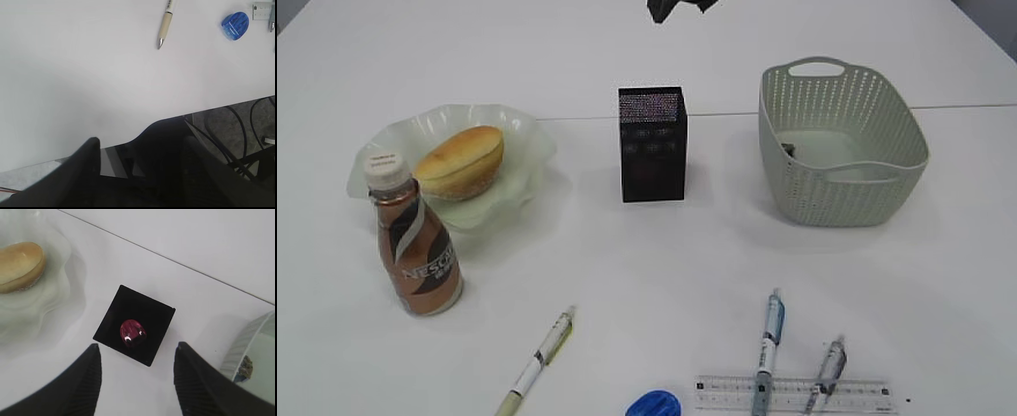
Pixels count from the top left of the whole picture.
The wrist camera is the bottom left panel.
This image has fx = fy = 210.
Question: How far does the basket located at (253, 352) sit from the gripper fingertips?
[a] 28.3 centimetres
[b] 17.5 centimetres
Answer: [a]

